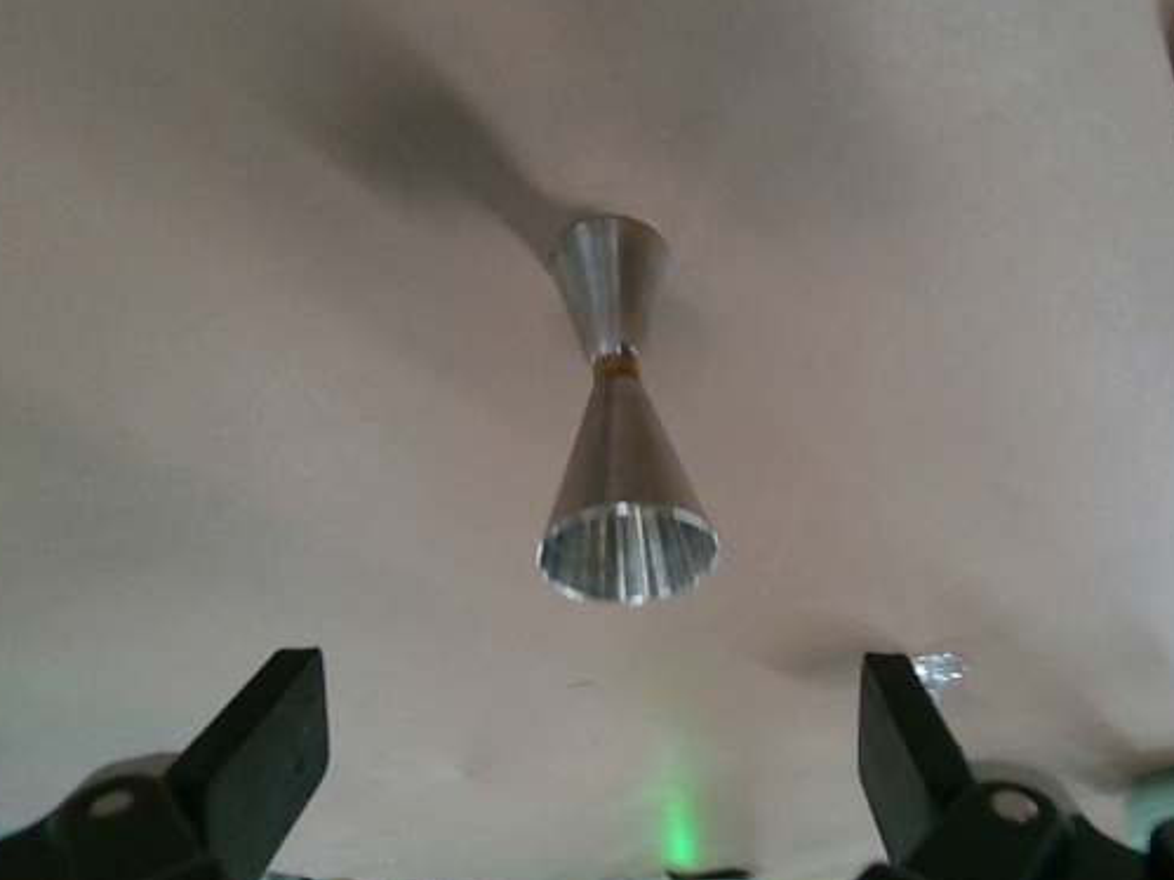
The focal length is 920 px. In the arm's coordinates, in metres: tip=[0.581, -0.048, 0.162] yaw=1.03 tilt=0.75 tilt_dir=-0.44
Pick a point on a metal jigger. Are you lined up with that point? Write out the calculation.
Metal jigger: pixel (629, 537)
Going straight down, the gripper lands at: (556, 160)
Error right in the picture ≈ 0.011 m
Error up in the picture ≈ -0.049 m
Picture right, in the arm's axes = (cos(yaw), sin(yaw)) = (cos(1.03), sin(1.03)) = (0.515, 0.857)
Picture up, in the arm's axes = (-sin(yaw), cos(yaw)) = (-0.857, 0.515)
Move = error right × picture right + error up × picture up = 0.011 × (0.515, 0.857) + (-0.049) × (-0.857, 0.515) = (0.048, -0.016) m
New position = tip + move = (0.581, -0.048) + (0.048, -0.016) = (0.629, -0.064) m
Length of the move = √(0.048² + (-0.016)²) = 0.051 m
Lined up (within 0.02 m)? 0.051 ≥ 0.02, so no
